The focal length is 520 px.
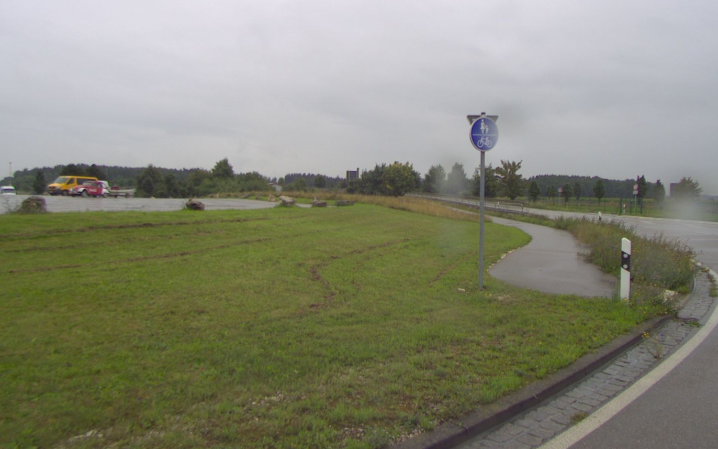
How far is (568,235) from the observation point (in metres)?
23.1

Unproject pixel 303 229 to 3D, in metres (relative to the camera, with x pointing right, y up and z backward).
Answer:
(-1.60, -0.13, -15.05)

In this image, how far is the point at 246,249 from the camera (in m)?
10.7

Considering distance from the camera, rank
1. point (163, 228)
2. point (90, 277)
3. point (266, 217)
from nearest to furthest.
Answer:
point (90, 277), point (163, 228), point (266, 217)

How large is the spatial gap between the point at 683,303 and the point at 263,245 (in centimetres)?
789

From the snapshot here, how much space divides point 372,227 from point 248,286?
1135 cm

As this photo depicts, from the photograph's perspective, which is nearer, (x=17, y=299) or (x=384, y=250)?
(x=17, y=299)

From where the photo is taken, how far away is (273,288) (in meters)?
7.85

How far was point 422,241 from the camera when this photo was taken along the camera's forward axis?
16.5 meters

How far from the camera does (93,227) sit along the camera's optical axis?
35.2 feet

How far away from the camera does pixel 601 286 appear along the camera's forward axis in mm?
9926

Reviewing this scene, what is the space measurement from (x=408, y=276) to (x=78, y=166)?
81712 millimetres

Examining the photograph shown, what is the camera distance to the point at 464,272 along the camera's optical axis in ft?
36.6

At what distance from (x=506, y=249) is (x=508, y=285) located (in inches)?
248

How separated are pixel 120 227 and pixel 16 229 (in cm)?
192

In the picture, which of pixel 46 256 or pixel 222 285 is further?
pixel 46 256

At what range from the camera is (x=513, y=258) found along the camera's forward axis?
13643 millimetres

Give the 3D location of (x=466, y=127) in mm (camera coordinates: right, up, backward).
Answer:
(1938, 1699, -9396)

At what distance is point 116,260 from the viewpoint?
847 cm

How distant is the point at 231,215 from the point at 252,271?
7179mm

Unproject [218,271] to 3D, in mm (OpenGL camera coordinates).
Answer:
(-2310, -740, -8536)

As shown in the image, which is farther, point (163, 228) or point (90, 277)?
point (163, 228)

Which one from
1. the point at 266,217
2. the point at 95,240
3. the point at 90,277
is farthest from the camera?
the point at 266,217
